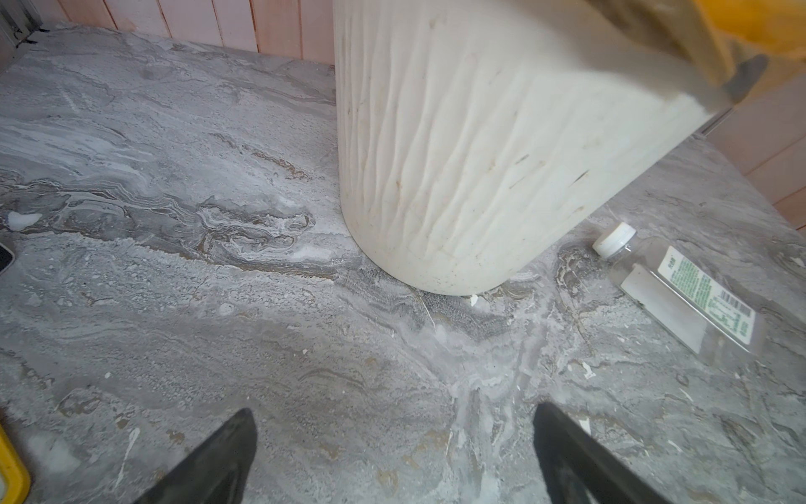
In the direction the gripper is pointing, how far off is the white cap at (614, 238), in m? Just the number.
0.221
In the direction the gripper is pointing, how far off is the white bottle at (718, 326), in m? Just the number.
0.147
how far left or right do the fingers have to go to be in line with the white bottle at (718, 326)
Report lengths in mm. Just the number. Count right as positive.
308
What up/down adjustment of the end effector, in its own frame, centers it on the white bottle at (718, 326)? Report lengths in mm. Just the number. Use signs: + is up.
-83
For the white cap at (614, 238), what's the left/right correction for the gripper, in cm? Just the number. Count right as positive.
24.4
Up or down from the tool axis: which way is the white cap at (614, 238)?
down
